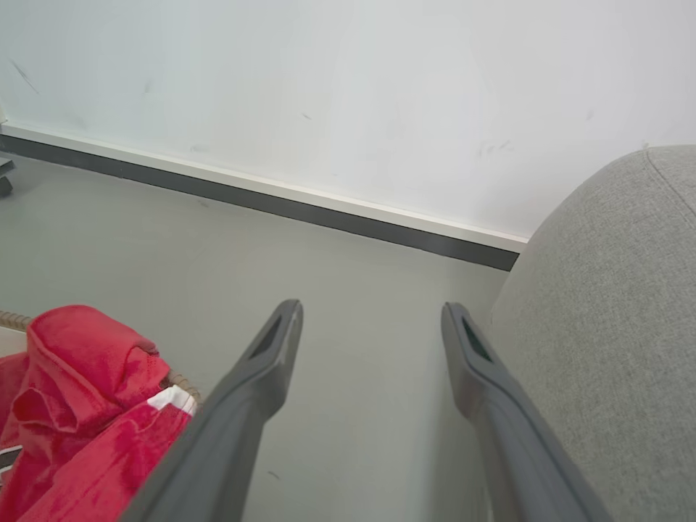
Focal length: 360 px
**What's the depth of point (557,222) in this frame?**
29.1 cm

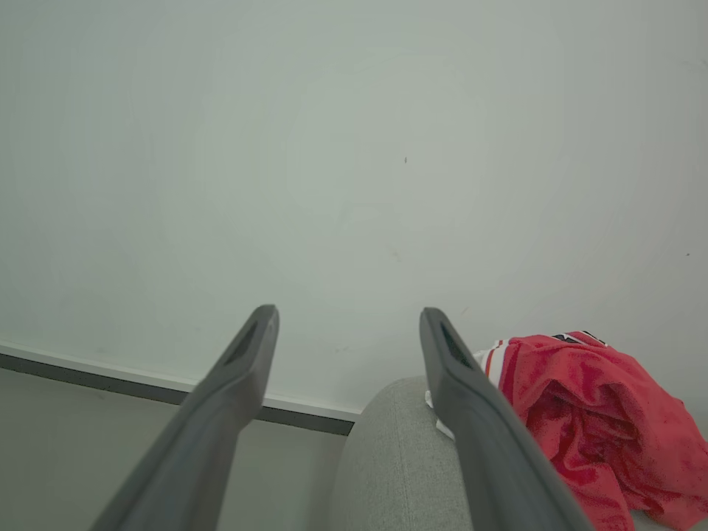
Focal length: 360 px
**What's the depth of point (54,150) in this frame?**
62.8 cm

